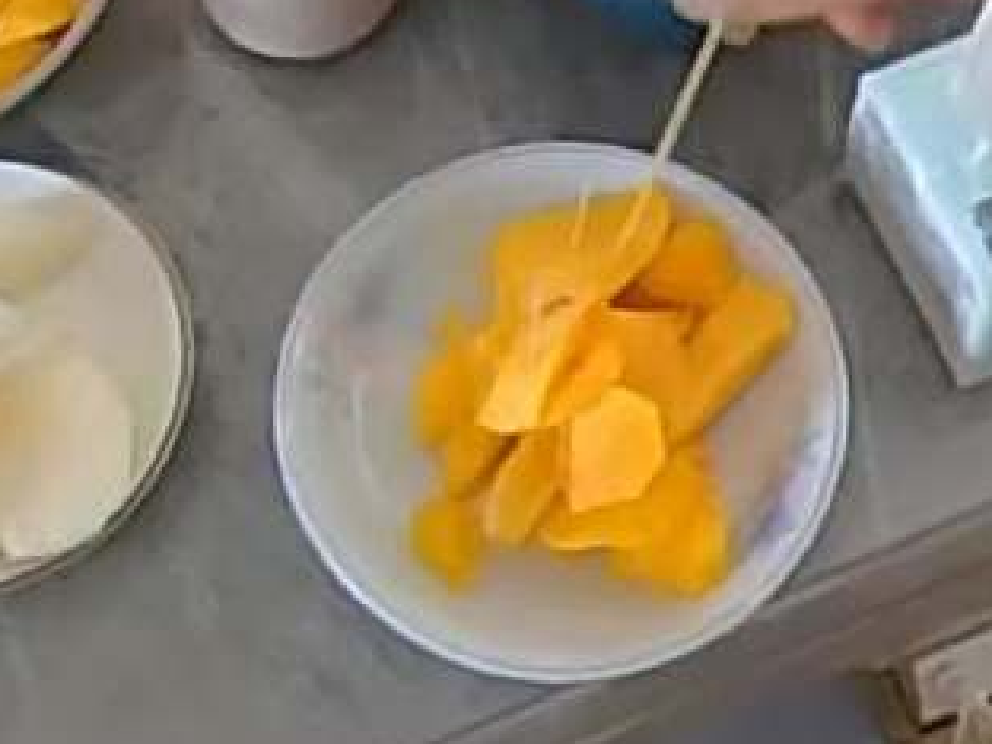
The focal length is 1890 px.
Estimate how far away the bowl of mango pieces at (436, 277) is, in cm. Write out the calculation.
Edges: (272, 413), (851, 413)
Actual span ~ 18.6 cm
Span in pixels = 851 - 272 = 579 px
Depth = focal length * actual span / span in pixels = 1890 * 18.6 / 579 = 60.7 cm
